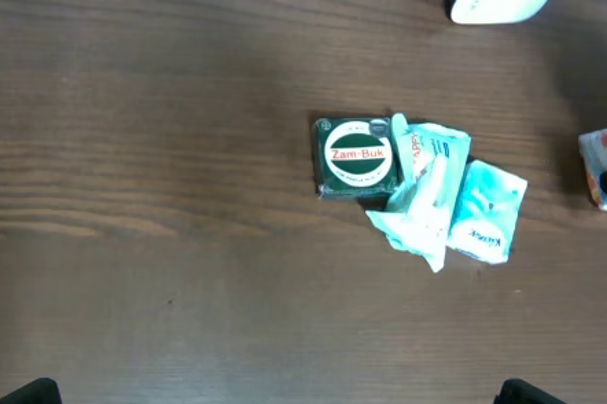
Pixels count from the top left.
Question: Looking at the dark green Zam-Buk tin @ x=357, y=169, how wide is it, in cm? A rough figure will do.
Answer: About 6 cm

Question: So how far is the dark green Zam-Buk tin @ x=357, y=169 from the teal packet @ x=492, y=193, in cm? A rough figure will do.
Answer: About 11 cm

Question: Roughly how long would you say the teal packet @ x=492, y=193 is, in cm? A rough figure will do.
Answer: About 8 cm

